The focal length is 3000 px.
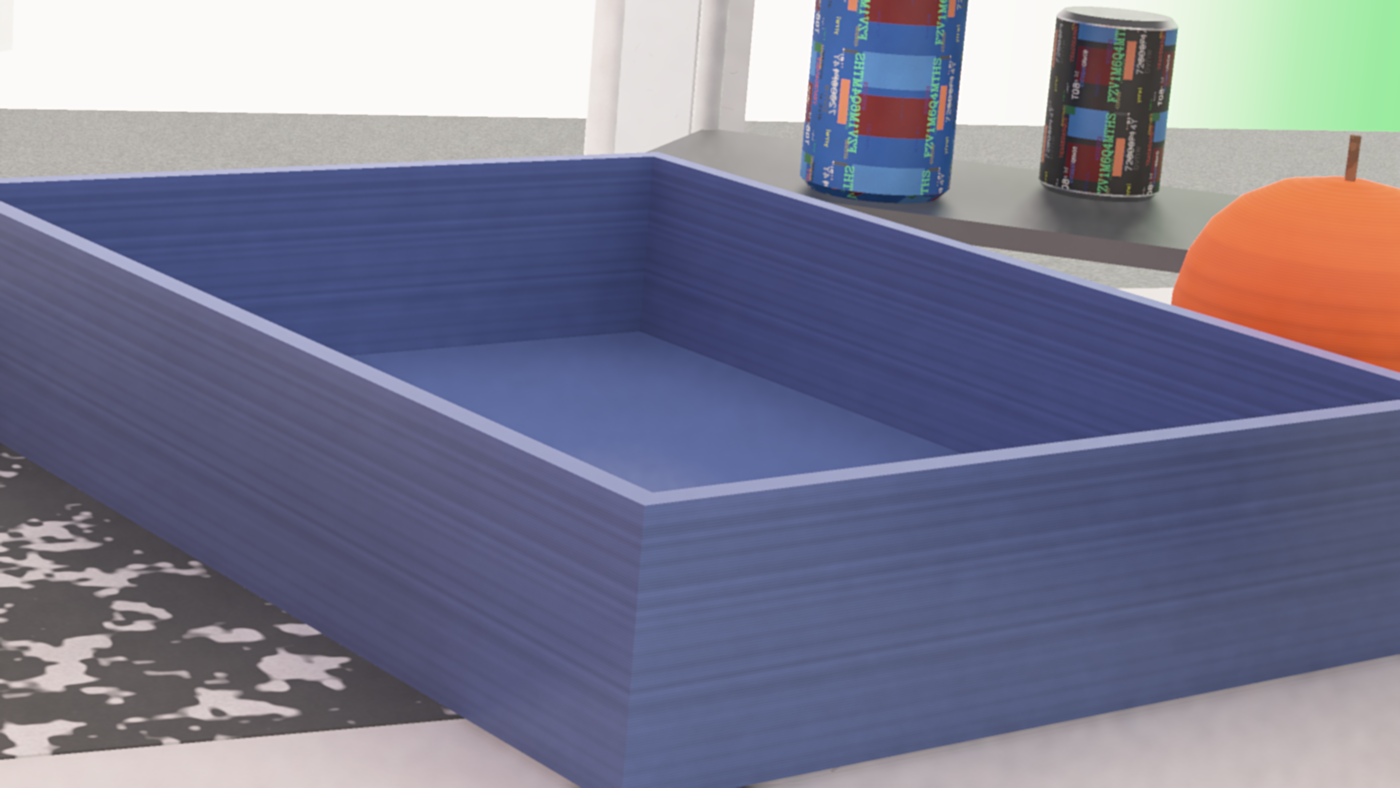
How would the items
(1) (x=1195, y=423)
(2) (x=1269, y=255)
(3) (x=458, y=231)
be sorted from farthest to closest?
(3) (x=458, y=231) > (2) (x=1269, y=255) > (1) (x=1195, y=423)

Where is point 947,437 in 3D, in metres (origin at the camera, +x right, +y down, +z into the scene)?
(0.055, 0.010, 0.661)

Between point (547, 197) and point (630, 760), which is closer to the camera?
point (630, 760)

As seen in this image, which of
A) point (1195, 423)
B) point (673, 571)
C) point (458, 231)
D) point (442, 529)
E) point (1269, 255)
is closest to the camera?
point (673, 571)

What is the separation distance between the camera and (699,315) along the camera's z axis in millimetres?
730

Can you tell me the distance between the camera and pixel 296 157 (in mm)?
4816

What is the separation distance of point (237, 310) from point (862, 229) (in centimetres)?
18.6

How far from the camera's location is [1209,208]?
181.9 centimetres

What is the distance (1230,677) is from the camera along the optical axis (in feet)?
1.721

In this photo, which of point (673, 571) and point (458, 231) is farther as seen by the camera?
point (458, 231)

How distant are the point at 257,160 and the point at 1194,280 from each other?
4.191m

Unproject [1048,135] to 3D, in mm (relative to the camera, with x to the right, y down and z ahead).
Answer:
(212, -157, 1826)

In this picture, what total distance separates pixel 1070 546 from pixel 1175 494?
0.080 feet

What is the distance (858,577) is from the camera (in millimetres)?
465

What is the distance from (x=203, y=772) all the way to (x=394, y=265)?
10.51 inches

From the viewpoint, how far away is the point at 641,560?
1.435 feet

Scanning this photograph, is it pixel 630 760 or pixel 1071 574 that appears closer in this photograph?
pixel 630 760

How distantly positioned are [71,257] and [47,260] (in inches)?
0.43

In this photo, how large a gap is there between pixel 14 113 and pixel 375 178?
4469 millimetres

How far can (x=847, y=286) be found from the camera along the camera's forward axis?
68.4 cm

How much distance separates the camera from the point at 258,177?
2.213 ft

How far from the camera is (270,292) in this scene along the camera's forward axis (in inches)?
26.91

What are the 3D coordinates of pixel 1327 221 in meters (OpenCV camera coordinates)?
(0.136, -0.037, 0.648)
